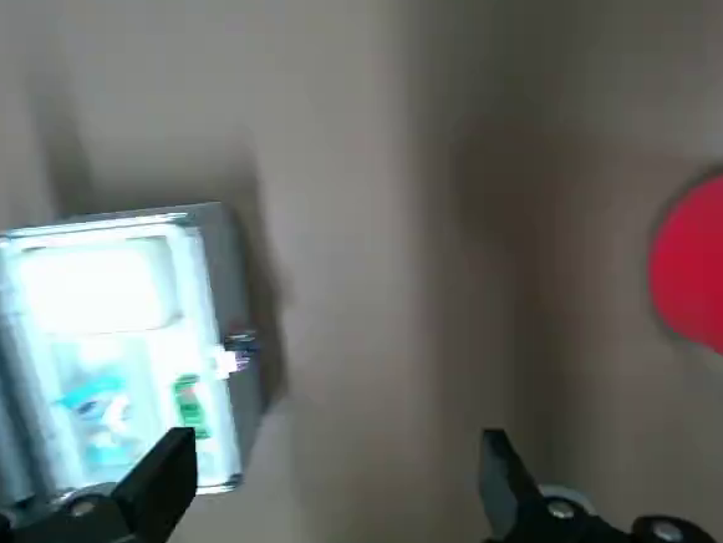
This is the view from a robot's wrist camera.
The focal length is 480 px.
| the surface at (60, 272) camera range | 39.4 cm. |
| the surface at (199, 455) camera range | 44.3 cm. |
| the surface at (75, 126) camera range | 47.6 cm. |
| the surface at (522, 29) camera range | 45.4 cm. |
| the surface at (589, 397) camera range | 54.1 cm. |
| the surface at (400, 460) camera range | 56.0 cm. |
